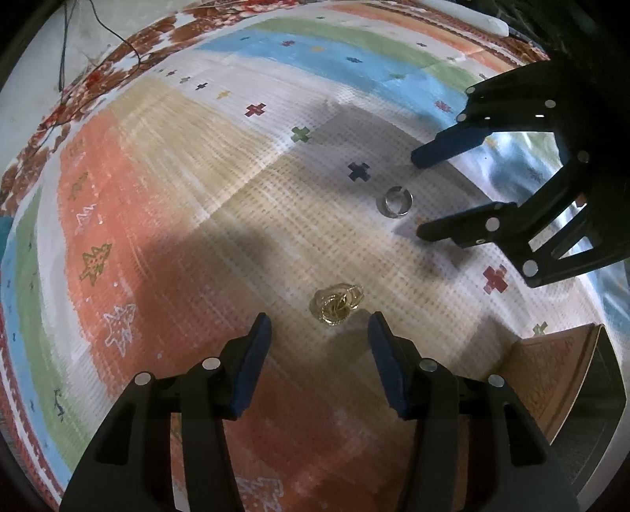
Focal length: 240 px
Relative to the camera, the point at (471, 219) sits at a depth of 0.100 metres.
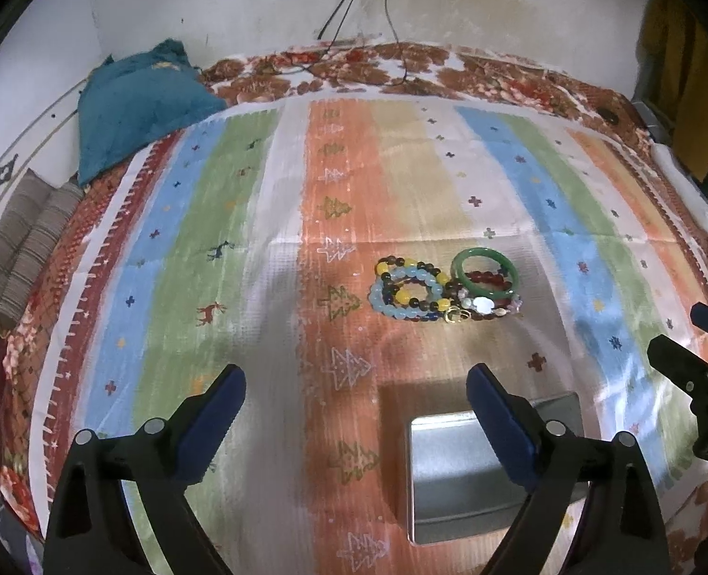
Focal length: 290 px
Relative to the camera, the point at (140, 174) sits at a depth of 0.428 metres.
